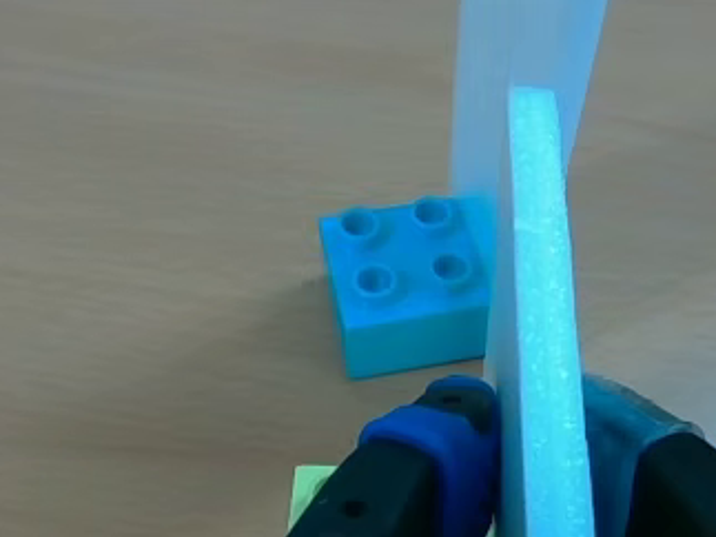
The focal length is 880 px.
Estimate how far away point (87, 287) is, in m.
0.198
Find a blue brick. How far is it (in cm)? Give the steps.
Position in the image: (406, 269)
Endpoints: (394, 206), (422, 365)
Size in the image = √((422 − 394)² + (365 − 206)²) = 161 px
Actual size ≈ 3.4 cm
Distance = focal length × actual size / size in the image = 880 × 3.4 / 161 = 18.6 cm
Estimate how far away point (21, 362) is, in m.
0.186
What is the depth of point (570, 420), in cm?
11.9
